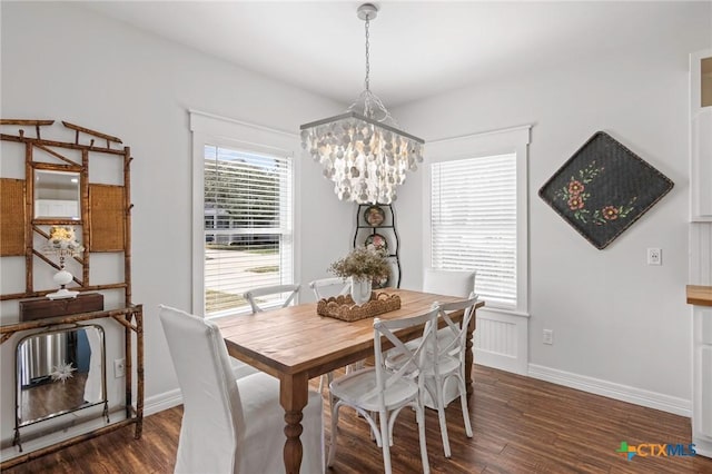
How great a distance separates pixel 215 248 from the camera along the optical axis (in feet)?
10.3

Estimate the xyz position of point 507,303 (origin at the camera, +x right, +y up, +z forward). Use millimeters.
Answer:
(1437, -627, 3553)

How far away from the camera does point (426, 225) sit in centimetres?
410

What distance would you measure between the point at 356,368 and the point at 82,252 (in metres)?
2.08

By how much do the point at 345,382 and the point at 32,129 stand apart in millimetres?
2359

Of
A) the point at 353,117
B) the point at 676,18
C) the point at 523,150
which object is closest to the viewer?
the point at 353,117

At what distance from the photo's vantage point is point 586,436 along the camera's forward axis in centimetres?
240

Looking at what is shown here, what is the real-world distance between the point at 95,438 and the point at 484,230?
3.48 m

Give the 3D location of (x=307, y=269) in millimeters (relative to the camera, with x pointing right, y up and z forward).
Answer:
(-501, -340, 3883)

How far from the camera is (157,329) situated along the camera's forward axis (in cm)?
280

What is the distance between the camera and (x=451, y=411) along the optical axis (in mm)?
2766

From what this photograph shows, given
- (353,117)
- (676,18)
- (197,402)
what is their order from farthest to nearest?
(676,18) → (353,117) → (197,402)

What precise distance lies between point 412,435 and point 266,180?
2.45 metres

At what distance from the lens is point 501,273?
3602mm

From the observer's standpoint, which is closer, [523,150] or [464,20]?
[464,20]

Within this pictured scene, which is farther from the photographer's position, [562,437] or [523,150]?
[523,150]

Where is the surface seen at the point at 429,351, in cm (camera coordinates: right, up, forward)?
(44, -68, 225)

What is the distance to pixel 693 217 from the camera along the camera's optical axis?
2490 millimetres

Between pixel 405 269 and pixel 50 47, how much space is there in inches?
139

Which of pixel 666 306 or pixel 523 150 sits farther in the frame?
pixel 523 150

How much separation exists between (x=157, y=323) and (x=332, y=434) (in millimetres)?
1575

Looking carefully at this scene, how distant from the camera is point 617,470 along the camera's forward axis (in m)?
2.07

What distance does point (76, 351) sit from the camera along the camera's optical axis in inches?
91.0
